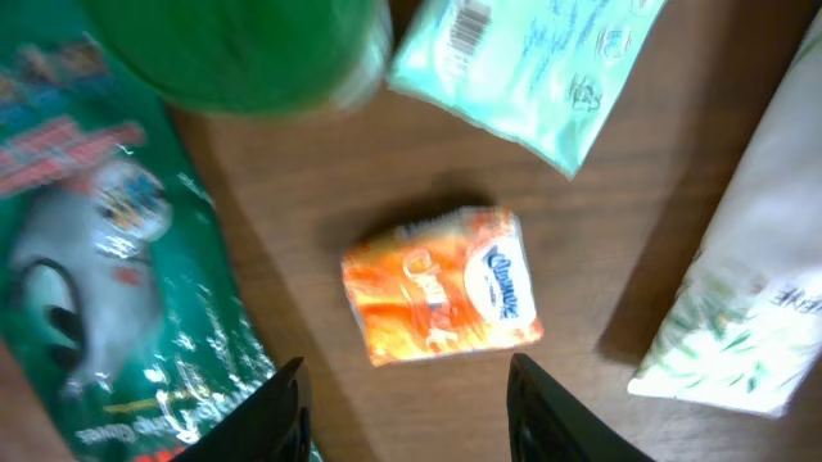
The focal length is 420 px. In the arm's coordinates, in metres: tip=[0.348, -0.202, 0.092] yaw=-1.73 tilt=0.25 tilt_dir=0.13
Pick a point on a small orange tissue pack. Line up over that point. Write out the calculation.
Small orange tissue pack: pixel (438, 277)
Spot straight below the gripper: (423, 276)
Gap right in the image ~ 0.005 m
Gap up in the image ~ 0.000 m
Image right, in the arm's axes = (cos(yaw), sin(yaw)) = (cos(-1.73), sin(-1.73)) = (-0.159, -0.987)
Image up, in the arm's axes = (-sin(yaw), cos(yaw)) = (0.987, -0.159)
Move = gap right * image right + gap up * image up = 0.005 * (-0.159, -0.987) + 0.000 * (0.987, -0.159) = (-0.001, -0.005) m
Target = tip + move = (0.348, -0.202) + (-0.001, -0.005) = (0.347, -0.207) m
Length of the move = sqrt((-0.001)**2 + (-0.005)**2) = 0.005 m
Lined up before moving (within 0.02 m)? 0.005 < 0.02, so yes
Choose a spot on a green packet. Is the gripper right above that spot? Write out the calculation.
Green packet: pixel (520, 63)
Spot straight below the gripper: (423, 276)
Gap right in the image ~ 0.032 m
Gap up in the image ~ 0.080 m
Image right, in the arm's axes = (cos(yaw), sin(yaw)) = (cos(-1.73), sin(-1.73)) = (-0.159, -0.987)
Image up, in the arm's axes = (-sin(yaw), cos(yaw)) = (0.987, -0.159)
Move = gap right * image right + gap up * image up = 0.032 * (-0.159, -0.987) + 0.080 * (0.987, -0.159) = (0.074, -0.044) m
Target = tip + move = (0.348, -0.202) + (0.074, -0.044) = (0.422, -0.246) m
Length of the move = sqrt(0.074**2 + (-0.044)**2) = 0.086 m
Lined up (within 0.02 m)? 0.086 >= 0.02, so no
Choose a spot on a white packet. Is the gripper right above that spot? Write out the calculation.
White packet: pixel (737, 342)
Spot straight below the gripper: (423, 276)
Gap right in the image ~ 0.124 m
Gap up in the image ~ -0.023 m
Image right, in the arm's axes = (cos(yaw), sin(yaw)) = (cos(-1.73), sin(-1.73)) = (-0.159, -0.987)
Image up, in the arm's axes = (-sin(yaw), cos(yaw)) = (0.987, -0.159)
Move = gap right * image right + gap up * image up = 0.124 * (-0.159, -0.987) + (-0.023) * (0.987, -0.159) = (-0.042, -0.119) m
Target = tip + move = (0.348, -0.202) + (-0.042, -0.119) = (0.306, -0.321) m
Length of the move = sqrt((-0.042)**2 + (-0.119)**2) = 0.126 m
Lined up (within 0.02 m)? 0.126 >= 0.02, so no
